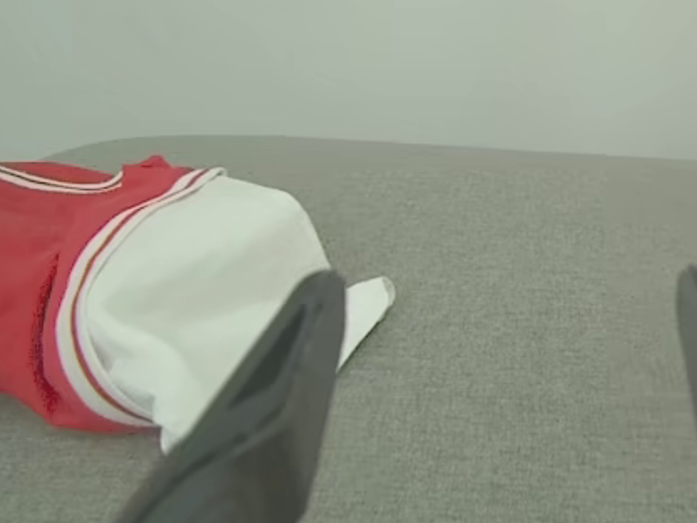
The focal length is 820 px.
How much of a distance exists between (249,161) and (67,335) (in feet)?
0.80

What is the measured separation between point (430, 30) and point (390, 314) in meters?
0.37

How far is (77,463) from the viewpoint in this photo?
27.9cm

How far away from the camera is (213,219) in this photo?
12.48 inches

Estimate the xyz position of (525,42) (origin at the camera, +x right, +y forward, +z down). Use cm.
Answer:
(13.7, 61.8, -17.0)

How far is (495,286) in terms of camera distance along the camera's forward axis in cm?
33.9

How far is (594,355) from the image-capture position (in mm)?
294

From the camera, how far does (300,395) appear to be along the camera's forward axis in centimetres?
9.1

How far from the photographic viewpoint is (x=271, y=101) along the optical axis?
0.68 m

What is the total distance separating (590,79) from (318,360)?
1.899ft

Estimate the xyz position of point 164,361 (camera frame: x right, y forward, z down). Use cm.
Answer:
(-5.4, 25.7, 3.1)

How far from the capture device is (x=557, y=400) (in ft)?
0.91

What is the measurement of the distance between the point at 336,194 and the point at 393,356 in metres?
0.15

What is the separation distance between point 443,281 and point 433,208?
7.6 centimetres

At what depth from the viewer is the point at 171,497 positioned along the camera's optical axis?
0.257 feet

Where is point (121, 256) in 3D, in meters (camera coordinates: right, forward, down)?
(-0.076, 0.297, -0.001)

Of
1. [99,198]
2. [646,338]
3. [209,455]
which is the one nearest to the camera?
[209,455]

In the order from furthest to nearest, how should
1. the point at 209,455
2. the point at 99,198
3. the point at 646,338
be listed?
the point at 99,198 > the point at 646,338 > the point at 209,455

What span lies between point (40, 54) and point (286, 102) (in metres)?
0.20

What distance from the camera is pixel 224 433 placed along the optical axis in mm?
85

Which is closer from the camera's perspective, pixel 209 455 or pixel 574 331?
pixel 209 455

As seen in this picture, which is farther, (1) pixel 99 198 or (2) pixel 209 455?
(1) pixel 99 198
